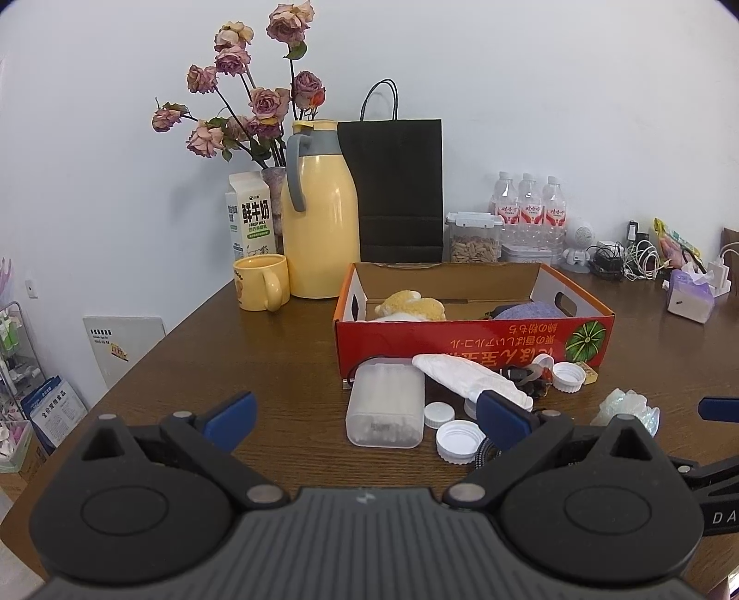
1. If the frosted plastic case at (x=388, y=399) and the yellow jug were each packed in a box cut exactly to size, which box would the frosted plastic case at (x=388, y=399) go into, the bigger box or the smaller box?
the smaller box
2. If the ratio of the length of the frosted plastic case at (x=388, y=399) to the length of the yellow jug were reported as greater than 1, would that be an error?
yes
